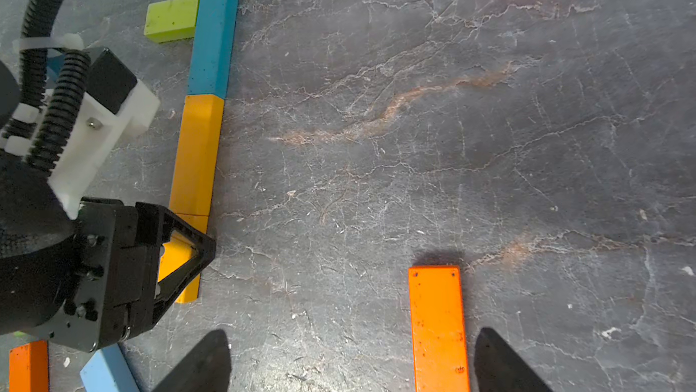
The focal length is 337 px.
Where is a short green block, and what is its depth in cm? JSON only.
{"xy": [170, 19], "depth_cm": 30.2}
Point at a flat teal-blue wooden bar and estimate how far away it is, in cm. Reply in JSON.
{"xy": [211, 41], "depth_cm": 28.1}
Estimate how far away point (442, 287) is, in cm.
19.1
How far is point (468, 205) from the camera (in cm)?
20.7
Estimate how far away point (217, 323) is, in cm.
25.2
